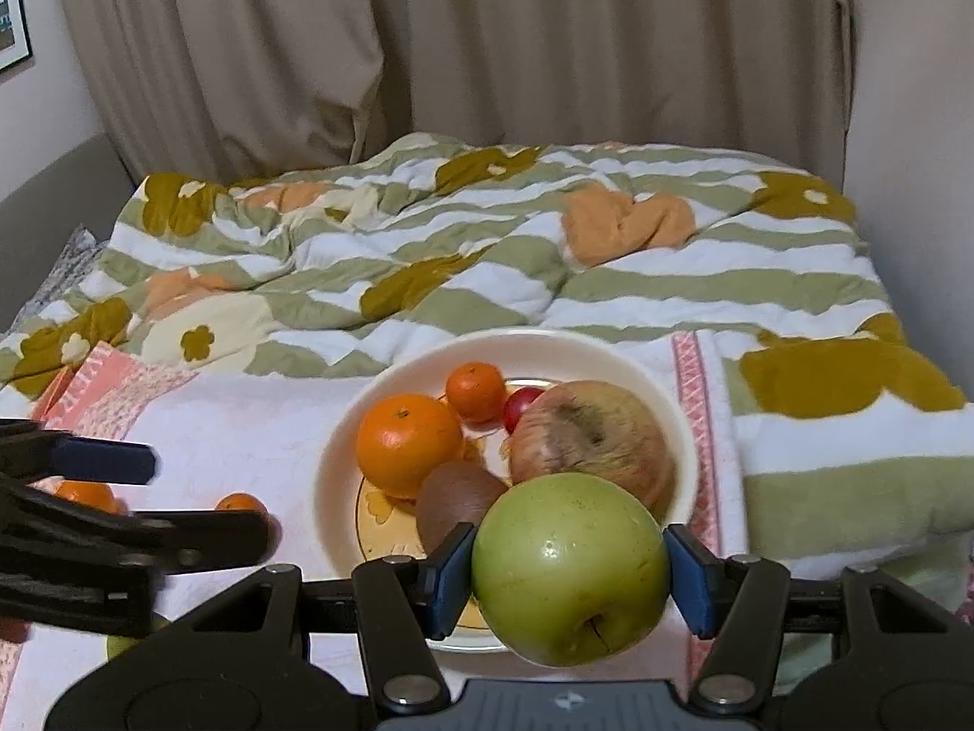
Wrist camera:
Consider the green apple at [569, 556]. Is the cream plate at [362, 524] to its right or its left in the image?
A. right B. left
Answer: B
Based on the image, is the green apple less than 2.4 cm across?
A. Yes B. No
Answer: B
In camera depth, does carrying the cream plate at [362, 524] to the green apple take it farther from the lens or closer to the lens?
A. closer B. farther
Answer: A
